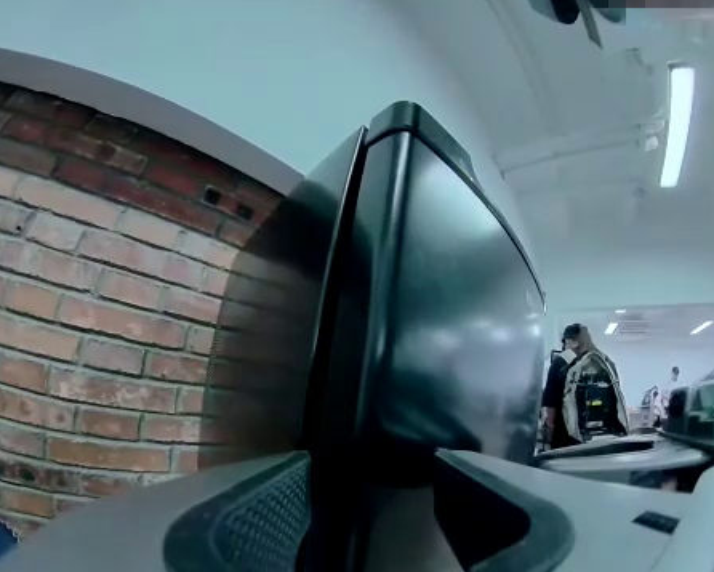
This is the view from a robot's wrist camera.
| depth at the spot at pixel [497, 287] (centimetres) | 13.5 |
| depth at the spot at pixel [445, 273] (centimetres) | 11.3 |
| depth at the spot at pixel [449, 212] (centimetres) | 12.2 |
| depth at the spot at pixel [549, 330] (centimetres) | 239.9 |
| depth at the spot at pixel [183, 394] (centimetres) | 37.8 |
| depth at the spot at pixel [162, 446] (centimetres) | 32.4 |
